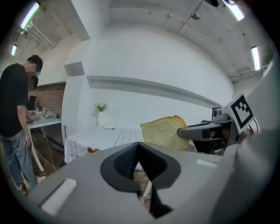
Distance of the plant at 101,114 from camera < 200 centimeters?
Yep
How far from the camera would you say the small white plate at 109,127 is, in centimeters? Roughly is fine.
~84 centimeters
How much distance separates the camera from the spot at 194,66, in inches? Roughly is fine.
~37 inches
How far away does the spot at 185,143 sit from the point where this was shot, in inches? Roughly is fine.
~6 inches
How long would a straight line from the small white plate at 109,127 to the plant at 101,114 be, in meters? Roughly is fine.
~0.23 meters
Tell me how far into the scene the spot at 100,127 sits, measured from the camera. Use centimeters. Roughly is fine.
~80 centimeters
